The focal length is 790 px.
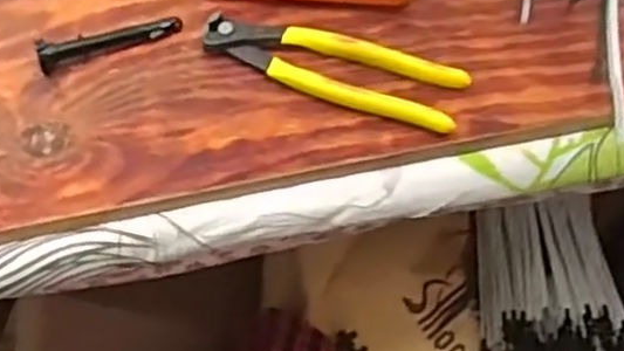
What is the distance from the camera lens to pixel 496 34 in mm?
516

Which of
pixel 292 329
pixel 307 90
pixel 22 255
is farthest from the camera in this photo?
pixel 292 329

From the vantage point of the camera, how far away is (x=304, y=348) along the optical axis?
2.275 ft

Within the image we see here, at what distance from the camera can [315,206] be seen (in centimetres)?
46.8

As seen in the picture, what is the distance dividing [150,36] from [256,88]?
0.271ft

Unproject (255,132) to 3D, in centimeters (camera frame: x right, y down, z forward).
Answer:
(-3.4, -2.6, 47.1)

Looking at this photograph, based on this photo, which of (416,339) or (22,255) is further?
(416,339)

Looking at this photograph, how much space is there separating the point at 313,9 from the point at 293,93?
77 millimetres

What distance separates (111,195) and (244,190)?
3.00 inches

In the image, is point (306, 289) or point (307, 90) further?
point (306, 289)

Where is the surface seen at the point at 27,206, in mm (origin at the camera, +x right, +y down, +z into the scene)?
(-163, 18, 440)

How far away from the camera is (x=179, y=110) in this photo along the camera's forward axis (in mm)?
482

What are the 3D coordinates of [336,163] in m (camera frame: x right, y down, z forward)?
(0.014, -0.007, 0.464)

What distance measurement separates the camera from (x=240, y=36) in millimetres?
495

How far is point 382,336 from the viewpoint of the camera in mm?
744

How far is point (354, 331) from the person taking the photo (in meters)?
0.74

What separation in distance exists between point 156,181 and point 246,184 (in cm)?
5.2

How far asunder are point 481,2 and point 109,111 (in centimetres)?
25.5

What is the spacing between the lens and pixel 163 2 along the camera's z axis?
0.53 m

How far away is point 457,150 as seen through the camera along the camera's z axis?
0.48 m

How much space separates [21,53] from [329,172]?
219mm

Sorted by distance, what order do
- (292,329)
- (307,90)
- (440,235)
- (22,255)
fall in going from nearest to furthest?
(22,255) → (307,90) → (292,329) → (440,235)
